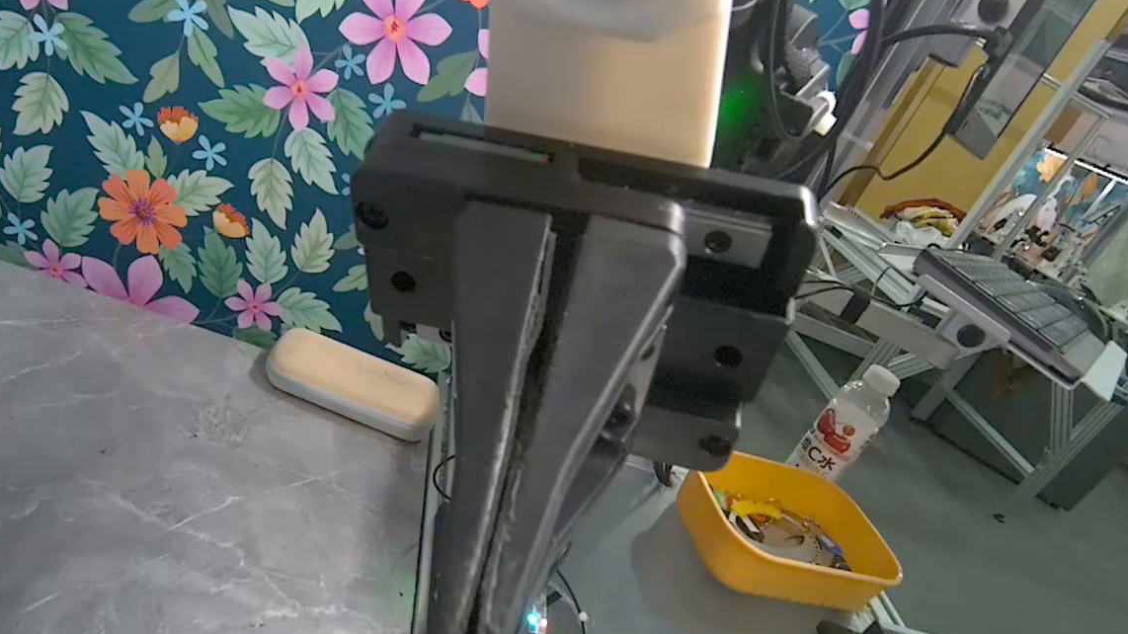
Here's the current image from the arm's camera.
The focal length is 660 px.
From the yellow bin near x=755, y=572 to the bottle near x=853, y=416 it is 28.8 centimeters.
Of the yellow bin near x=755, y=572 and the bottle near x=853, y=416, the more remote from the camera is the bottle.
The span of the yellow bin near x=755, y=572 from edge to edge is 25.9 centimeters.
